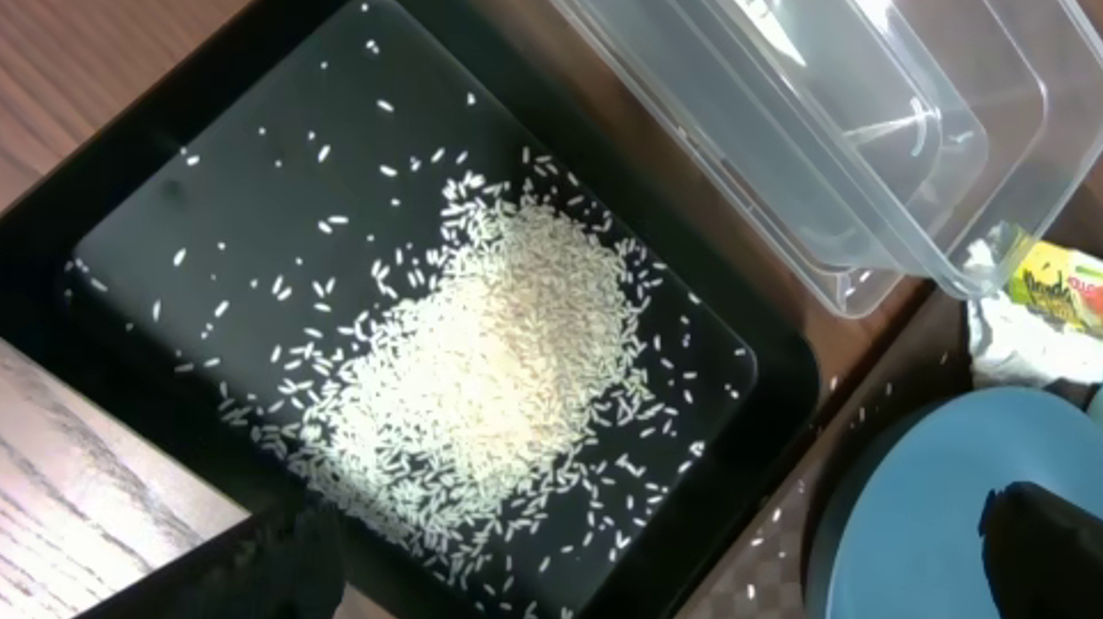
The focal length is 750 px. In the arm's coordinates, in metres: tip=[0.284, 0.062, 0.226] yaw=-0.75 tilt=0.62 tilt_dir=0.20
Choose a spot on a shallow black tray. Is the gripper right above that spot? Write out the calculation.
Shallow black tray: at (56, 241)
Spot straight below the gripper: (440, 361)
Gap right in the picture ≈ -0.131 m
Gap up in the picture ≈ 0.046 m
Picture right, in the arm's axes = (cos(yaw), sin(yaw)) = (cos(-0.75), sin(-0.75)) = (0.732, -0.682)
Picture up, in the arm's axes = (-sin(yaw), cos(yaw)) = (0.682, 0.732)
Move = gap right × picture right + gap up × picture up = -0.131 × (0.732, -0.682) + 0.046 × (0.682, 0.732) = (-0.065, 0.123) m
Goal = tip + move = (0.284, 0.062) + (-0.065, 0.123) = (0.219, 0.185) m
Distance to move = √((-0.065)² + 0.123²) = 0.139 m
Lined up (within 0.02 m)? 0.139 ≥ 0.02, so no
